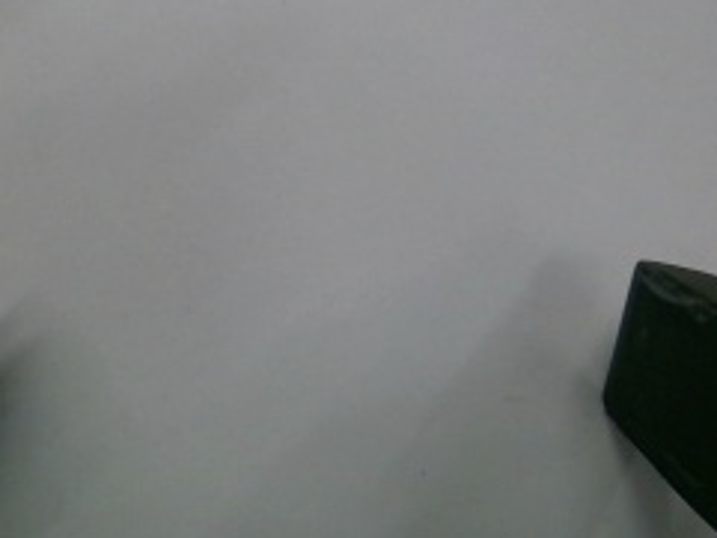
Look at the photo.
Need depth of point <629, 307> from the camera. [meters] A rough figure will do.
0.09m

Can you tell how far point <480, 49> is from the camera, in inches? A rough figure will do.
5in

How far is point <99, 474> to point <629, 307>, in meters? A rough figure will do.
0.07m

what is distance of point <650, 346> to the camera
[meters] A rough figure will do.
0.09m

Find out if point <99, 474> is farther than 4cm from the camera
Yep

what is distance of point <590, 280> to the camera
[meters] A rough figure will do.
0.11m

